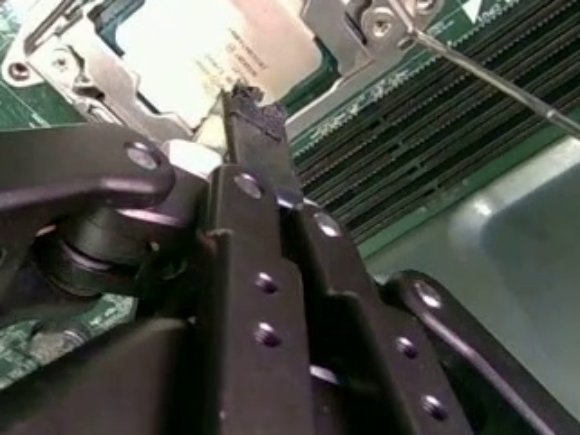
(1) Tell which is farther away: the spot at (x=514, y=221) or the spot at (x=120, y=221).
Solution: The spot at (x=514, y=221)
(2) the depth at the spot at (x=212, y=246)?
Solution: 99mm
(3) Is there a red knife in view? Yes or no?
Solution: No
